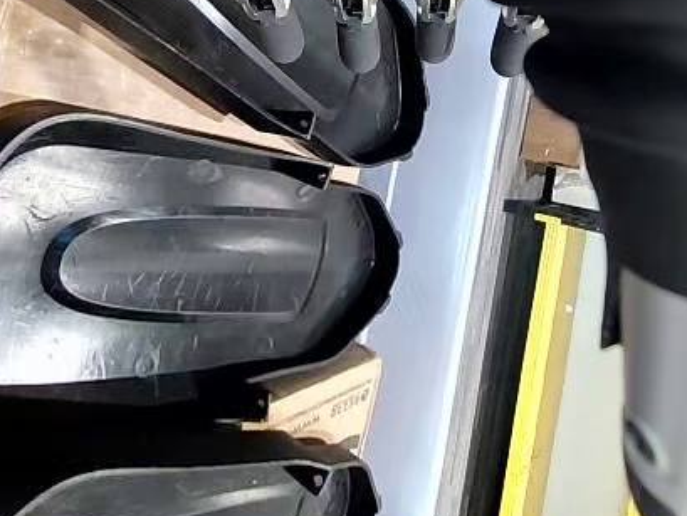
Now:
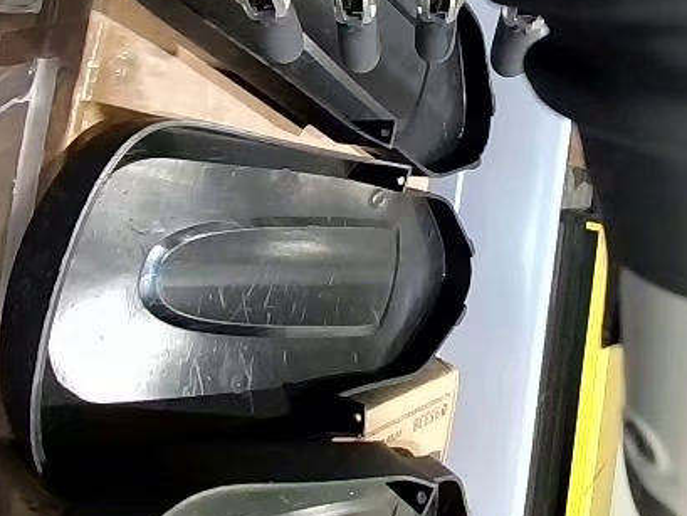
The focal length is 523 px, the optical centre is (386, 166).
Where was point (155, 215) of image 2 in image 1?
[59, 202]
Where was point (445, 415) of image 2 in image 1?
[366, 401]
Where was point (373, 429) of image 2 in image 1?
[289, 415]
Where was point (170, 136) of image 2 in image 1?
[75, 125]
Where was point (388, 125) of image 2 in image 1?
[308, 116]
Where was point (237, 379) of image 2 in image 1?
[143, 363]
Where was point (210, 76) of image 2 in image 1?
[123, 59]
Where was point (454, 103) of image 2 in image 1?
[388, 95]
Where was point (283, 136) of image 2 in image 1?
[205, 124]
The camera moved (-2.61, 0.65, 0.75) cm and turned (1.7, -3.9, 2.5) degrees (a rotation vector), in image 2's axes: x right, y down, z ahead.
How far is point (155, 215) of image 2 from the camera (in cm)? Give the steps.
Same point in image 1: (59, 202)
Lens distortion: small
With the camera's turn undone = (59, 202) rotated by (-1.7, 3.9, -2.5) degrees = (108, 229)
Parallax in x = 108 - 155 = -47 px
Pixels from centre = 108 - 386 = -278 px
Depth = (focal length * move right - pixels from centre * move ahead) / parallax = (523 * (-2.61) - (-278) * 0.75) / (-47) = (-1365.03 - (-208.5)) / (-47) = -1156.53 / (-47) = 24.6 cm
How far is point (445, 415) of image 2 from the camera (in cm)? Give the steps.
Same point in image 1: (366, 401)
Lens distortion: small
With the camera's turn undone = (366, 401) rotated by (-1.7, 3.9, -2.5) degrees = (412, 420)
Parallax in x = 412 - 445 = -33 px
Pixels from centre = 412 - 386 = 26 px
Depth = (focal length * move right - pixels from centre * move ahead) / parallax = (523 * (-2.61) - 26 * 0.75) / (-33) = (-1365.03 - 19.5) / (-33) = -1384.53 / (-33) = 42.0 cm
